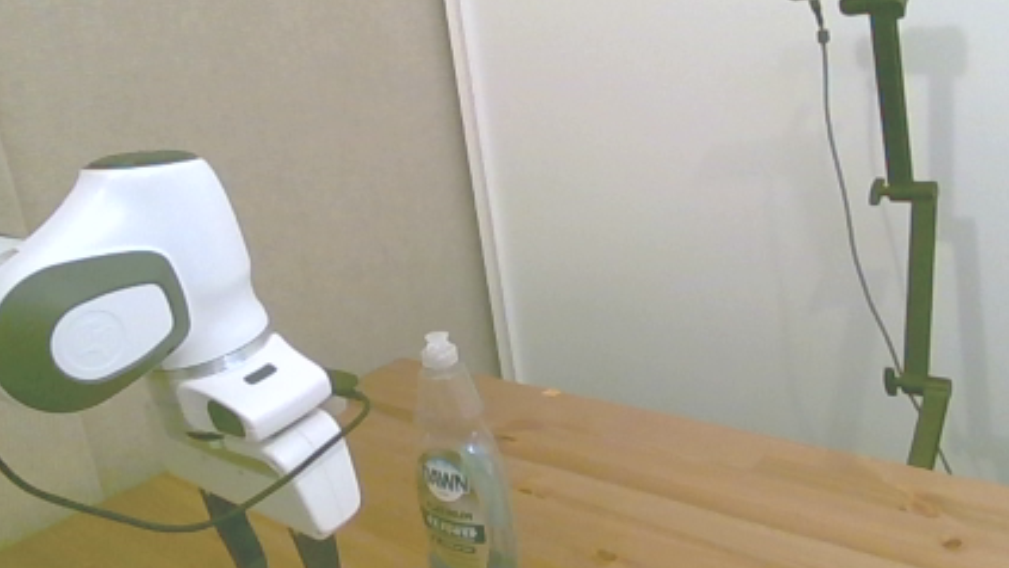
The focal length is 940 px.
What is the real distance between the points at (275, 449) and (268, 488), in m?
0.055
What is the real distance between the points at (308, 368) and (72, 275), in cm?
15.7
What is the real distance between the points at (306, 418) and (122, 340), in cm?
12.6
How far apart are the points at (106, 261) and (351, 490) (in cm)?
21.0
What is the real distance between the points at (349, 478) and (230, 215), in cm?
18.6
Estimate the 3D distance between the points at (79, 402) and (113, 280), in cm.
7.1
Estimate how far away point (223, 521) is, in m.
0.710
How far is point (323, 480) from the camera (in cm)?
59.7
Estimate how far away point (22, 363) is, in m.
0.501
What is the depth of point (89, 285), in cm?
51.5
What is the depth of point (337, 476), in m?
0.605
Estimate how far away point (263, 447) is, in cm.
58.6
